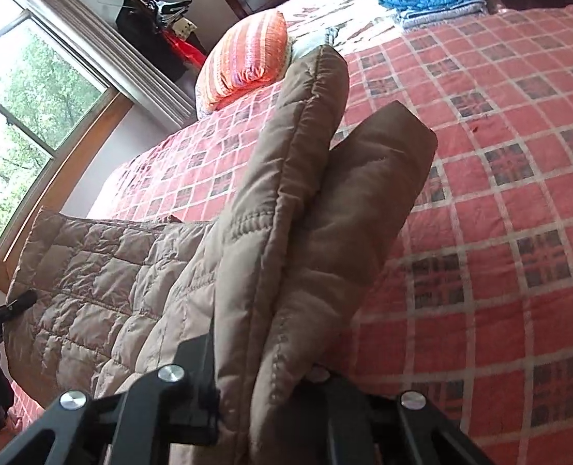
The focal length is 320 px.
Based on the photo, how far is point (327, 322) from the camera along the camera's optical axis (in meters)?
0.086

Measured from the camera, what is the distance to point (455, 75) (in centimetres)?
34.2

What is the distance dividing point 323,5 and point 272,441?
2.214 m

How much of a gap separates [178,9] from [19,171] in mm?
1645

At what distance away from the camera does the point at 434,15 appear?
3.167ft

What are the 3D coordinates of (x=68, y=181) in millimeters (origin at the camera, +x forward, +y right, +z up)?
(1497, -1263, 308)

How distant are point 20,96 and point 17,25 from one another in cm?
59.4

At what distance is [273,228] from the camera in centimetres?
9.4

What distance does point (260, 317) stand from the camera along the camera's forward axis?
8.5 cm

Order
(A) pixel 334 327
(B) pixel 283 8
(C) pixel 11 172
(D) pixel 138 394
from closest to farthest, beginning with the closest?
(D) pixel 138 394, (A) pixel 334 327, (C) pixel 11 172, (B) pixel 283 8

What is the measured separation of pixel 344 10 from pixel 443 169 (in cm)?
175.3

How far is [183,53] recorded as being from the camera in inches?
80.04

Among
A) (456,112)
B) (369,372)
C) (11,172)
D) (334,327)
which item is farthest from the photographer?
(11,172)

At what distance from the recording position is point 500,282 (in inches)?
7.91

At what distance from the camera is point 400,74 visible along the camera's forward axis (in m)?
0.407

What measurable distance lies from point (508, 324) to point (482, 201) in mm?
113

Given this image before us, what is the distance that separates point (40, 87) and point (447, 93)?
7.464 ft

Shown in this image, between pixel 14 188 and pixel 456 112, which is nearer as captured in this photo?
pixel 456 112

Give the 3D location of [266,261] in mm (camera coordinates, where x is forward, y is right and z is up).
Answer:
(90, -6, -8)

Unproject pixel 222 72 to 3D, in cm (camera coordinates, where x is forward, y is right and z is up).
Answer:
(135.6, -29.0, 77.9)

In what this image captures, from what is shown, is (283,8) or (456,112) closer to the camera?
(456,112)

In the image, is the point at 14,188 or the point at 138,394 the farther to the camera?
the point at 14,188

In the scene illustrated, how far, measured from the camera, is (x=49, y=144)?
1.510 meters
